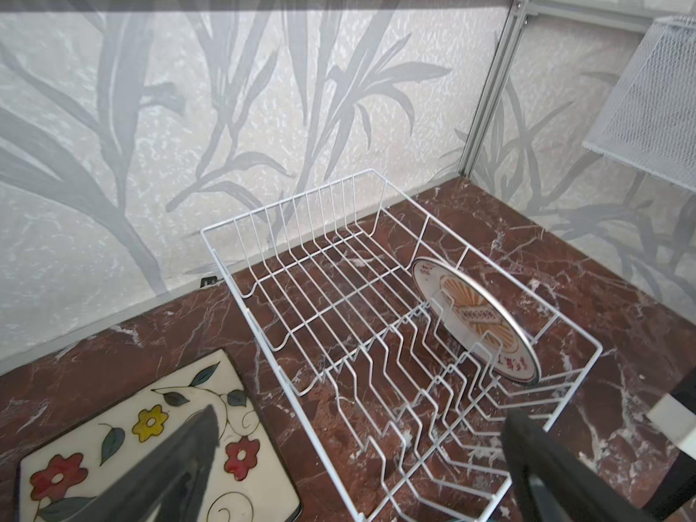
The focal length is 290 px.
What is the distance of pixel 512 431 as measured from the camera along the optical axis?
3.40 inches

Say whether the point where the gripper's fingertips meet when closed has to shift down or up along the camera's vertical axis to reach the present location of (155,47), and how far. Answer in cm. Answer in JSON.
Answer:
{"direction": "up", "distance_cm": 27.9}

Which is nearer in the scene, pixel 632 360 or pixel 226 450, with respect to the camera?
pixel 226 450

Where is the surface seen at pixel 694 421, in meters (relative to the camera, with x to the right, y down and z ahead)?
(0.198, 0.086, 0.160)

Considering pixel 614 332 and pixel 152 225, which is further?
pixel 614 332

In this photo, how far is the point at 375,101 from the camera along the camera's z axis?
0.56 m

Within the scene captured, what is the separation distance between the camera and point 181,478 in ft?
0.27

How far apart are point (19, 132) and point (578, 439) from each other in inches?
29.21

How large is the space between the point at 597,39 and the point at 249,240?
76.3 cm

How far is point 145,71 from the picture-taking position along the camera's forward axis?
1.144 feet

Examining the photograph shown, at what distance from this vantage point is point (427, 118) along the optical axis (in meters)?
0.68

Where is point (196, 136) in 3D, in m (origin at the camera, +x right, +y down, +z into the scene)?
(-0.211, -0.164, 0.420)

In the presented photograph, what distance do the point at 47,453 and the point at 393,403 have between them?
0.38 m

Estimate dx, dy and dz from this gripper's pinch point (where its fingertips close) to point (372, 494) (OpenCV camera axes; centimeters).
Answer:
(2.5, 19.8, 23.9)

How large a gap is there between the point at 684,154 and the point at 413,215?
472 millimetres

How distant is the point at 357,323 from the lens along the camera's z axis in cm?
48.0

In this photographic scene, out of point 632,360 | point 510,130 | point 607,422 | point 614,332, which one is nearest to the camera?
point 607,422

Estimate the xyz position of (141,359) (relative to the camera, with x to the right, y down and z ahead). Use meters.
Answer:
(-0.291, 0.130, 0.427)

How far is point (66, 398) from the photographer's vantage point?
389 mm

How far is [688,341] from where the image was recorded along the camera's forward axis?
488mm

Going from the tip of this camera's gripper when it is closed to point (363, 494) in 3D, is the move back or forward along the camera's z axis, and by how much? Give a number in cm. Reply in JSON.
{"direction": "forward", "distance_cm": 23.8}

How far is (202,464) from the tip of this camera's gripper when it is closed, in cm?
4.7

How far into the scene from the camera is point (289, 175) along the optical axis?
0.55 metres

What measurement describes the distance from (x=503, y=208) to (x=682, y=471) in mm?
594

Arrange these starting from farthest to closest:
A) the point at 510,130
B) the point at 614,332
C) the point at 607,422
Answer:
1. the point at 510,130
2. the point at 614,332
3. the point at 607,422

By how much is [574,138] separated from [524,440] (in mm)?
776

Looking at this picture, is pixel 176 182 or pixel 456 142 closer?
pixel 176 182
